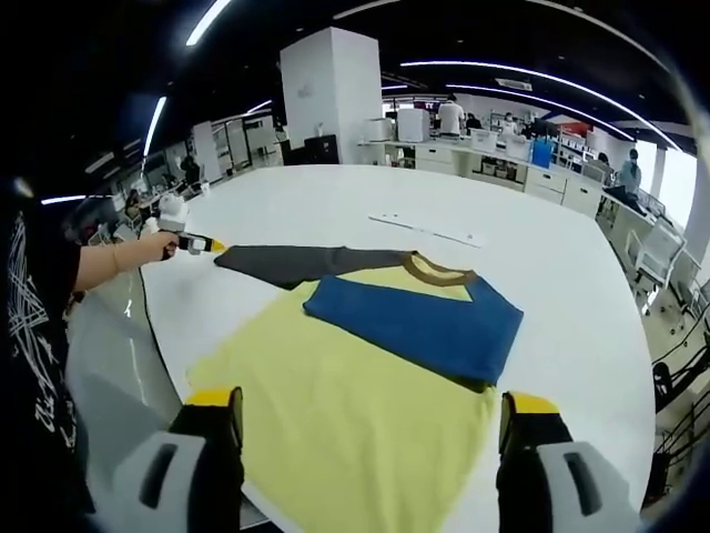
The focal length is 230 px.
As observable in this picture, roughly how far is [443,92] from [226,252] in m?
6.52

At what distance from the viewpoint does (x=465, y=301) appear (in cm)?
33.1

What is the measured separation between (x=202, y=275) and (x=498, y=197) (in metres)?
0.94

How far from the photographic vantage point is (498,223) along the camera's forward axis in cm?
54.0

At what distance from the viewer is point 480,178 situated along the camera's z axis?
357.5 cm

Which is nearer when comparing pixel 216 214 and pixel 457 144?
pixel 216 214

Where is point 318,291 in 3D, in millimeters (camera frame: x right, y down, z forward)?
(-76, 13, 366)

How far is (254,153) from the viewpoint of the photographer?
15.782 ft

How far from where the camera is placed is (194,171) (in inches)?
144.25

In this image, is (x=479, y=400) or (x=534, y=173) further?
(x=534, y=173)

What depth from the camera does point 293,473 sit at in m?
0.17

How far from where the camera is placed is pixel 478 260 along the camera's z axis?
417 mm

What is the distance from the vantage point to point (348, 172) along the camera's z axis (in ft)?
3.40

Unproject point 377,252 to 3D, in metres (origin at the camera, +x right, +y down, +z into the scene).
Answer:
(0.022, -0.059, 0.454)

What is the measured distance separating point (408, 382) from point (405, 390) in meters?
0.01

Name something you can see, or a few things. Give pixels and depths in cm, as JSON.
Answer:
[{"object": "garment", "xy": [366, 389], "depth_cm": 24.0}, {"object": "large white table", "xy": [555, 267], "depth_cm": 38.4}]

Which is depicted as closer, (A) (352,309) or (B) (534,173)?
(A) (352,309)

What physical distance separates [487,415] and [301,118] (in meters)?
3.48
